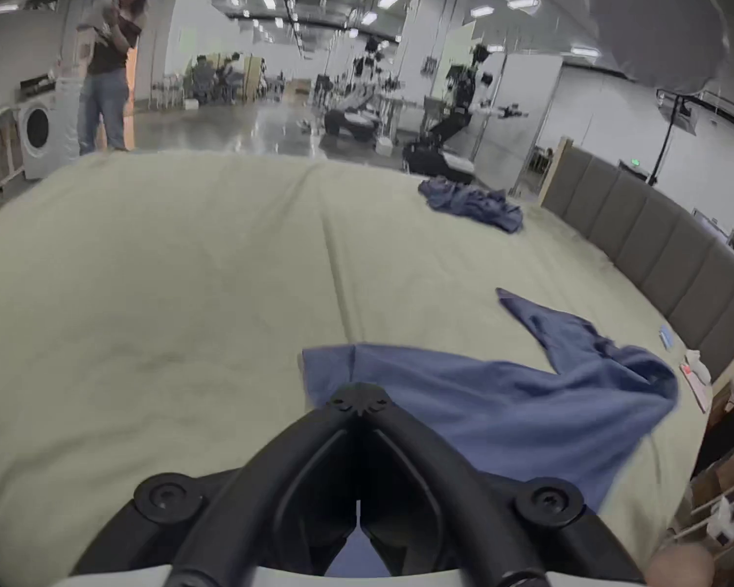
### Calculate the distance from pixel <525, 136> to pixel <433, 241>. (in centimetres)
278.2 cm

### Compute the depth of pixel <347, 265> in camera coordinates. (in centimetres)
39.1 cm

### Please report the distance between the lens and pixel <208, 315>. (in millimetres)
258 mm

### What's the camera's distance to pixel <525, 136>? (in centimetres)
228.3 cm

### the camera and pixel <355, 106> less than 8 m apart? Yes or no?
yes

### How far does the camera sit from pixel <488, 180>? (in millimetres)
2964 mm

